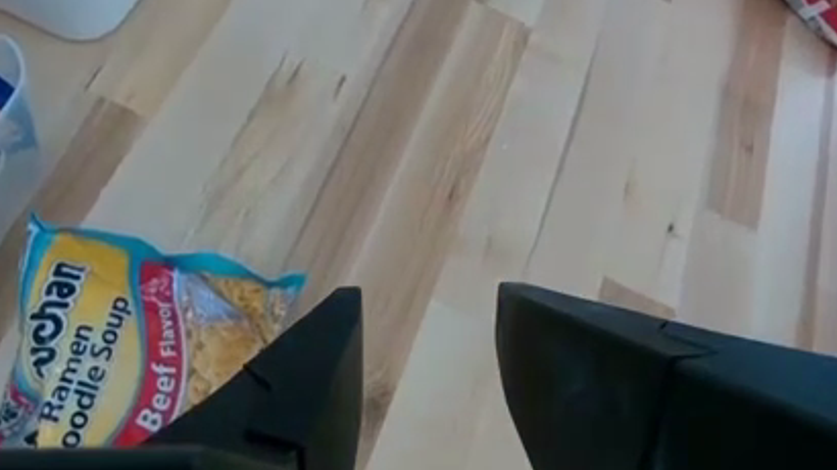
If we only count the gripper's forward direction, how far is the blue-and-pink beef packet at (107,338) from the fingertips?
About 12.9 cm.
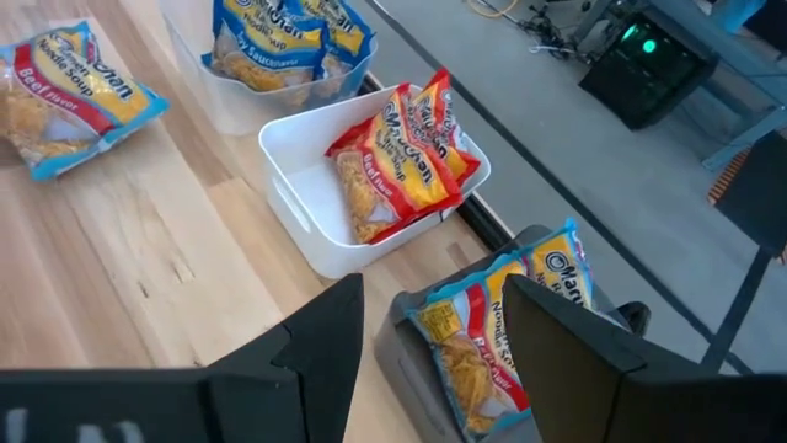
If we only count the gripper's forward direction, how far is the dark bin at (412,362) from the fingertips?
About 15.8 cm.
